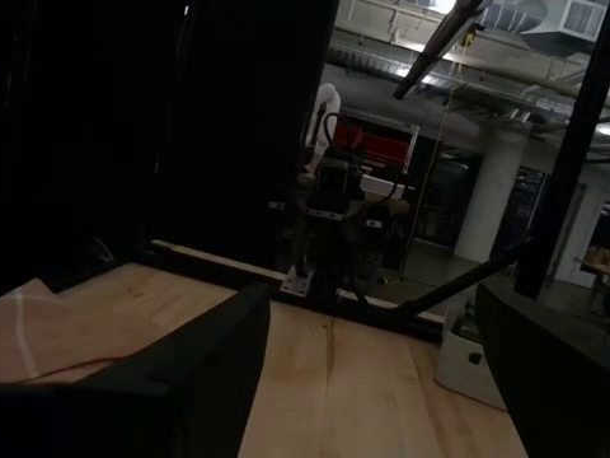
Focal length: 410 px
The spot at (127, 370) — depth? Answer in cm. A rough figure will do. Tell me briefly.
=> Relative to the camera, the spot at (127, 370) sits at a depth of 6 cm.
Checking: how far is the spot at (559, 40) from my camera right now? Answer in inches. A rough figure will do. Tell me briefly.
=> The distance between the lens and the spot at (559, 40) is 135 in.
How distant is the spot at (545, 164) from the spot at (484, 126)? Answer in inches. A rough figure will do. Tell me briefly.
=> As the crow flies, the spot at (484, 126) to the spot at (545, 164) is 36 in.
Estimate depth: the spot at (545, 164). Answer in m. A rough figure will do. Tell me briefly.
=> The spot at (545, 164) sits 4.95 m from the camera.
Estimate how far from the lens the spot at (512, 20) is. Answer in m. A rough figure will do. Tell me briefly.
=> The distance between the lens and the spot at (512, 20) is 3.43 m.
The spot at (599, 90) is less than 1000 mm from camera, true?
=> Yes
